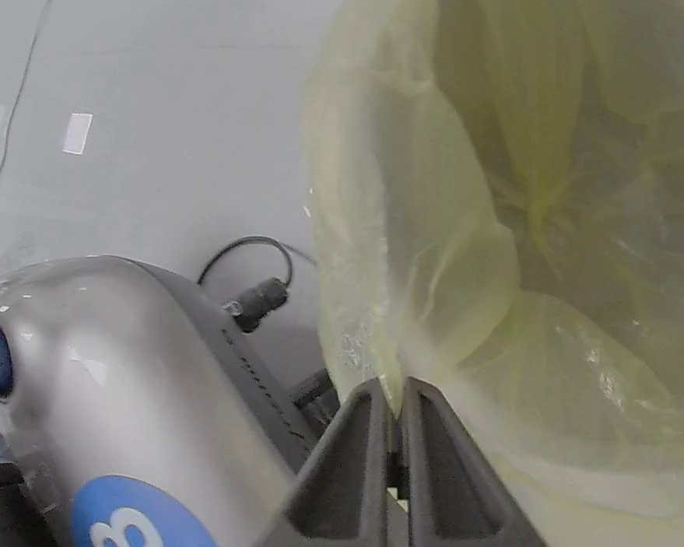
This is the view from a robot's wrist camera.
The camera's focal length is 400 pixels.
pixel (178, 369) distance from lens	19.8 centimeters.
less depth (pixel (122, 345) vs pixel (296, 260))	Pixel (122, 345).
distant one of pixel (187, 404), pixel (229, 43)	Pixel (229, 43).
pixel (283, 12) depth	42.4 centimeters.
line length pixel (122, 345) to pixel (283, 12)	41.8 centimeters.
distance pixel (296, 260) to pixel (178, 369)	23.2 centimeters.
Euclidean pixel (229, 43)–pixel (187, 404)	44.3 centimeters.
